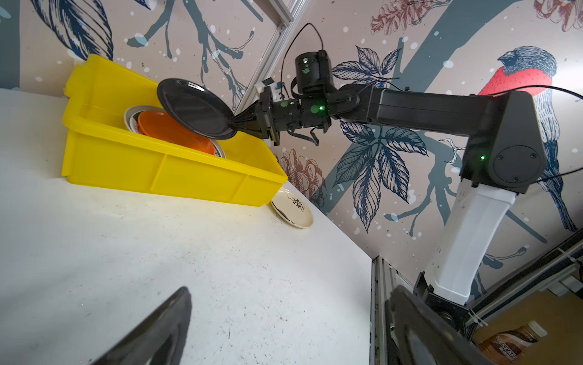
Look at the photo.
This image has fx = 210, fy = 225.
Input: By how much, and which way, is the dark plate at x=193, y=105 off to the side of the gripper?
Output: Roughly 18.7 centimetres to the left.
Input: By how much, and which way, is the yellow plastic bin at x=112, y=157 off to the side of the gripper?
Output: Roughly 23.4 centimetres to the left.
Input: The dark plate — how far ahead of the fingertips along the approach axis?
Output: Around 36.4 centimetres forward.
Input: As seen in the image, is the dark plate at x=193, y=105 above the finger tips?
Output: Yes.
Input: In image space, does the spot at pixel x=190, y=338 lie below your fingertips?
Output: Yes.
